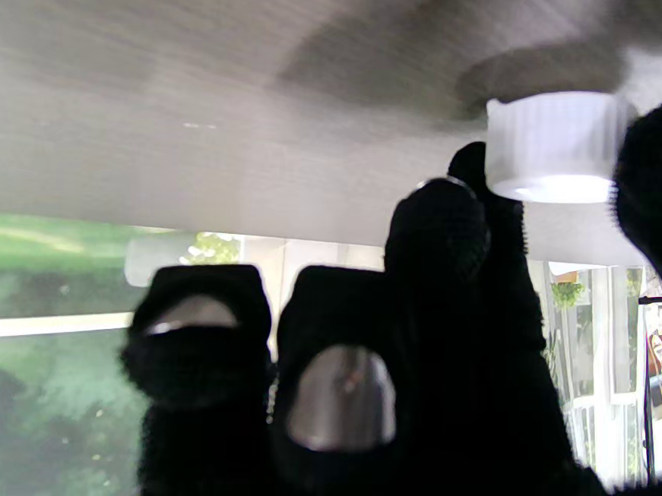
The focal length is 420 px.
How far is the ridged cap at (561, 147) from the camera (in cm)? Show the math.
Real span ~ 2.5 cm
Endpoints: (487, 146), (620, 148)
Span in the image = sqrt((620 - 487)**2 + (148 - 146)**2) = 133 px
Distance = focal length * real span / span in the image = 420 * 2.5 / 133 = 7.9 cm
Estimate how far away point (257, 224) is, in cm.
32.7
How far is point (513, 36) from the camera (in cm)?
6.6
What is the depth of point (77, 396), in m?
0.323
